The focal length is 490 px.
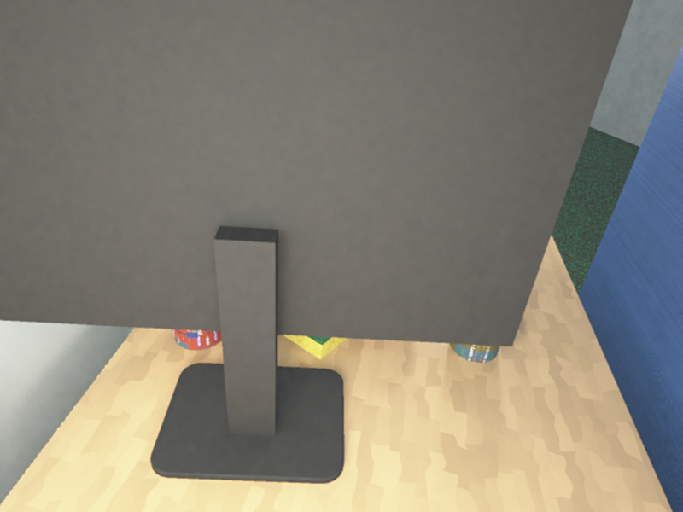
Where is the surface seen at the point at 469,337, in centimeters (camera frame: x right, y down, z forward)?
(14.1, 8.9, 54.2)

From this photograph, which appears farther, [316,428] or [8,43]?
[316,428]

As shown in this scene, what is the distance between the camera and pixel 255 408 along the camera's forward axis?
1.849 feet

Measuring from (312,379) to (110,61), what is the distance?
44.9 cm

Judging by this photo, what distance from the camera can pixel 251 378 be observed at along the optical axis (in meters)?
0.537

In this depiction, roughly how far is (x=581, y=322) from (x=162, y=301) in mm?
673

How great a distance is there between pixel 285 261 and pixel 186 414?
26.1 cm

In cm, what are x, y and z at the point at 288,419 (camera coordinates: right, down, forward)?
(-6.5, 20.2, 61.1)

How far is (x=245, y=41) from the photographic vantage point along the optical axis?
0.377m

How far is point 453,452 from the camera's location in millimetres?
600

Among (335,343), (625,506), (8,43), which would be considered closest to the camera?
(8,43)

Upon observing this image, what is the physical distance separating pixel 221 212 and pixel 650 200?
0.846 m

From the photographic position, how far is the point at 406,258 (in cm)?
48.6

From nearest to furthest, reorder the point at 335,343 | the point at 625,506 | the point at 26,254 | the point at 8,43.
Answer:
the point at 8,43 < the point at 26,254 < the point at 625,506 < the point at 335,343

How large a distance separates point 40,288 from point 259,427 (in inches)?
11.04

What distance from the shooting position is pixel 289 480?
0.547 meters

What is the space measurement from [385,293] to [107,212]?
0.909 ft

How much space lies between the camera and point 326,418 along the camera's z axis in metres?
0.617

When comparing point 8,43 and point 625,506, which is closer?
point 8,43

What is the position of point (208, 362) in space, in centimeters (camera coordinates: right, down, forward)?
(-18.7, 14.9, 69.5)

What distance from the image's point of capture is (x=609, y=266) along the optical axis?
1067mm

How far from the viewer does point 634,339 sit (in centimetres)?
92.3

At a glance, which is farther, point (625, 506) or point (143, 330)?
point (143, 330)
